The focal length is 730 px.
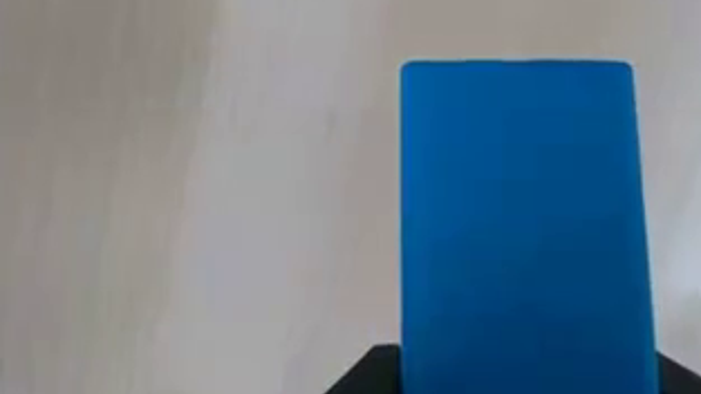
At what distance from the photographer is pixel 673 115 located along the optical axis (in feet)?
0.849

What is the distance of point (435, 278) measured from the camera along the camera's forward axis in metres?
0.085

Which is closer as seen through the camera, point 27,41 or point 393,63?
point 27,41

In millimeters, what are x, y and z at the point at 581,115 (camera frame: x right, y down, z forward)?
(29, -10, 88)

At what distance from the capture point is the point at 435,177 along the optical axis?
88mm

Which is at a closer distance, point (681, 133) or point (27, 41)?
point (27, 41)

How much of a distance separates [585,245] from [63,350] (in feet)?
0.493

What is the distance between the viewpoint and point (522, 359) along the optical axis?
0.080 metres

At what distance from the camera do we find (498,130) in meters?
0.088

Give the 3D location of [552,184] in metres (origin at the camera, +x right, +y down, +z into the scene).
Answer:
(0.025, -0.002, 0.085)

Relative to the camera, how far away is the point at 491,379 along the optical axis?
8.1 centimetres

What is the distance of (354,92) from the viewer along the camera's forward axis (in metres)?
0.203

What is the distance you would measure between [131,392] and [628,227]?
0.517 feet

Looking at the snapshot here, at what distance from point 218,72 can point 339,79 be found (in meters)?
0.033

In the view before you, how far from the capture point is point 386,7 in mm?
200

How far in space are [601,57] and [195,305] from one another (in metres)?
0.152

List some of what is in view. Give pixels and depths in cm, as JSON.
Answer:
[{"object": "blue block", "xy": [525, 305], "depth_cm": 8.2}]
